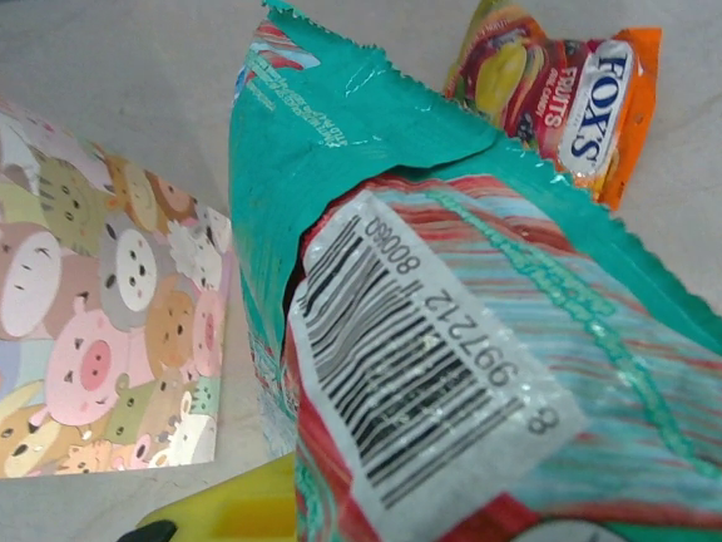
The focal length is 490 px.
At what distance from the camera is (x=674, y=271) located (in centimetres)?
33.1

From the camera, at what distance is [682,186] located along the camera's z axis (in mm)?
343

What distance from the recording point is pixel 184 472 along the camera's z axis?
0.405 m

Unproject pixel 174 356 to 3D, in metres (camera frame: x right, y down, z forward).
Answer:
(-0.128, 0.059, 0.339)

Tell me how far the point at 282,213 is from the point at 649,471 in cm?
5.7

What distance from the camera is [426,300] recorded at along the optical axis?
56mm

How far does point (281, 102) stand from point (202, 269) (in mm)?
318

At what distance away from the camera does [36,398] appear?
23.6 cm

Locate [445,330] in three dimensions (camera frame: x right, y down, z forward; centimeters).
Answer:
(0.9, 0.6, 5.3)

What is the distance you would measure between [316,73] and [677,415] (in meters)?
0.077

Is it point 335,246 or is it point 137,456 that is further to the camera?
point 137,456

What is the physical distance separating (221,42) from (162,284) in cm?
31.4

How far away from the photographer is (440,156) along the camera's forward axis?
7.1cm

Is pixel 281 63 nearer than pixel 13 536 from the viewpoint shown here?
Yes

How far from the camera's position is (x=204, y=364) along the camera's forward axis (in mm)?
380

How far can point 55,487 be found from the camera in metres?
0.441

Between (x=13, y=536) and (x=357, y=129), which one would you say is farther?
(x=13, y=536)

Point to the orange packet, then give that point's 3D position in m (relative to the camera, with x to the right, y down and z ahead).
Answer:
(575, 93), at (0.149, -0.123, 0.340)
